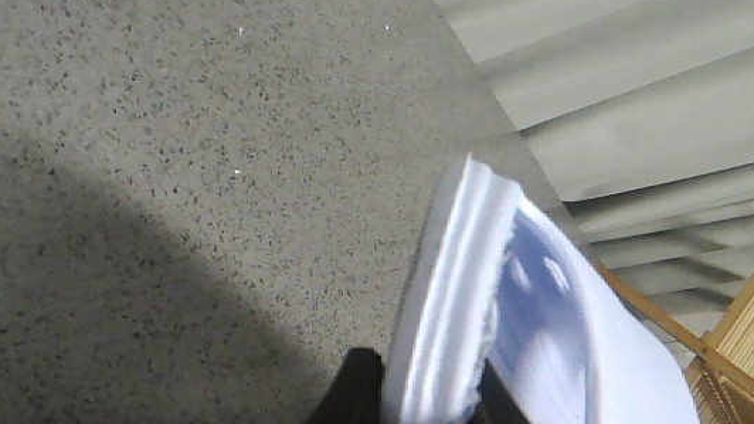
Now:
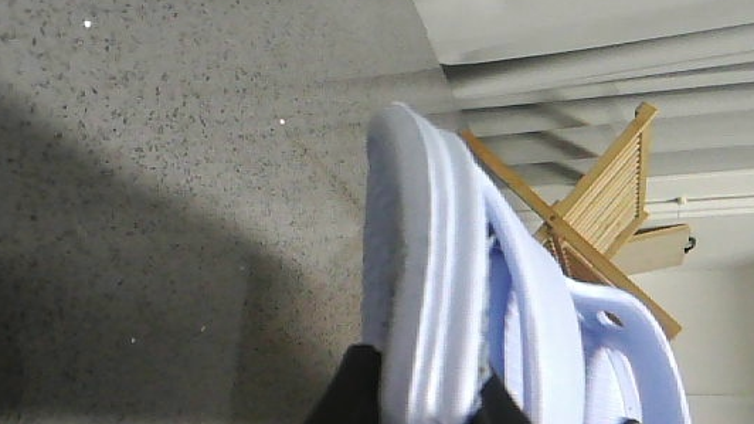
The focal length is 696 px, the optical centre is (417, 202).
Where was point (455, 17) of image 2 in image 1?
[572, 159]
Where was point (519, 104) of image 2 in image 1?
[650, 232]
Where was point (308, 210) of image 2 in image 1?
hidden
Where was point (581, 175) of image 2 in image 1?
[731, 299]
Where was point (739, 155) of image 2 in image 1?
out of view
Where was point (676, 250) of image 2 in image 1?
out of view
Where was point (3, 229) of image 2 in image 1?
[193, 409]
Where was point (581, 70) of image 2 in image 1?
[710, 193]
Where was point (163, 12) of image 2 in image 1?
[312, 202]
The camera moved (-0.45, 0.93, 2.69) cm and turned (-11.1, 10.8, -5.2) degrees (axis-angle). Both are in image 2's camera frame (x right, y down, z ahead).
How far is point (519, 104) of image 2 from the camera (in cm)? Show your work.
Same point in image 1: (650, 232)
Lens distortion: small
With the camera's turn undone = (650, 232) rotated by (11.1, -10.8, 5.2) degrees = (515, 112)
Disparity in y = 112 − 104 = 8 px, too small to triangulate
Depth by eye ≈ 106.8 cm
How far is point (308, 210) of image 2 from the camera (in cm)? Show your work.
Same point in image 1: hidden, so can't triangulate
Depth by eye ≈ 49.3 cm
